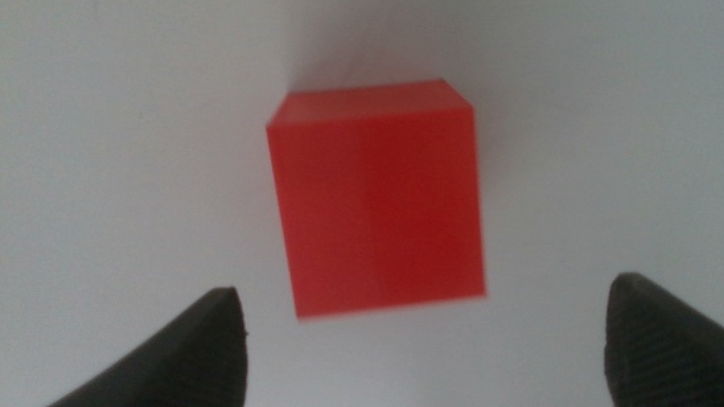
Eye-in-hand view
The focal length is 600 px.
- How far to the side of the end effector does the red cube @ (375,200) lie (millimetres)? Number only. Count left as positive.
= 12
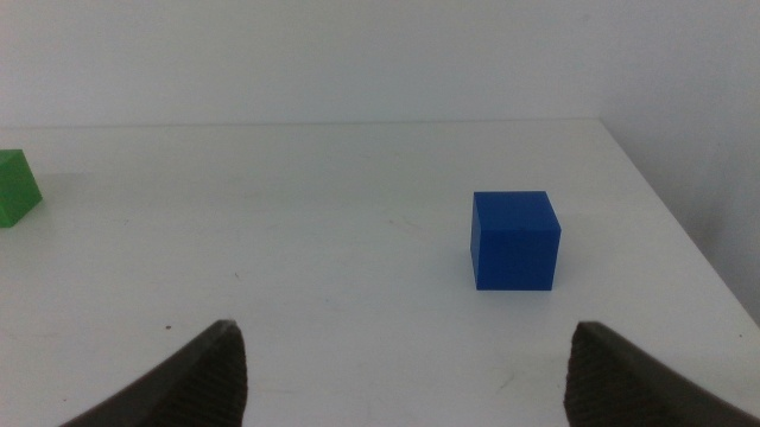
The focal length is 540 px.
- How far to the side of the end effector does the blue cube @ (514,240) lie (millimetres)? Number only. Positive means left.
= -80
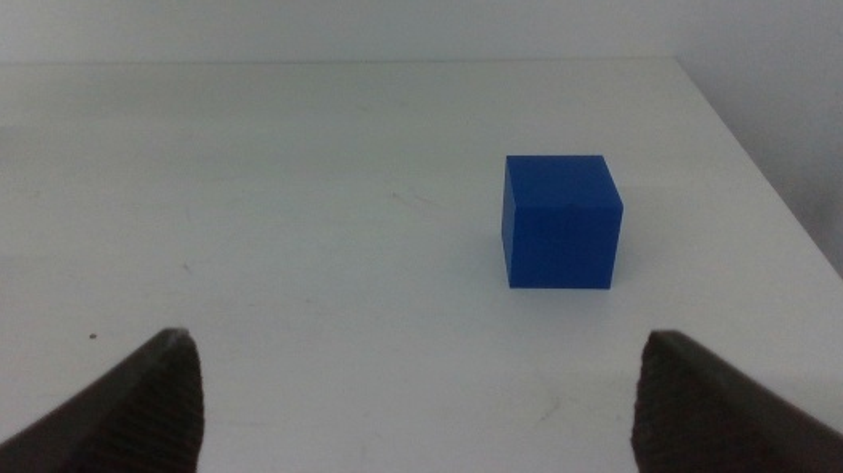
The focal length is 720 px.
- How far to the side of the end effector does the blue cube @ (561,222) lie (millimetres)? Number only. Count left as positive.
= -79
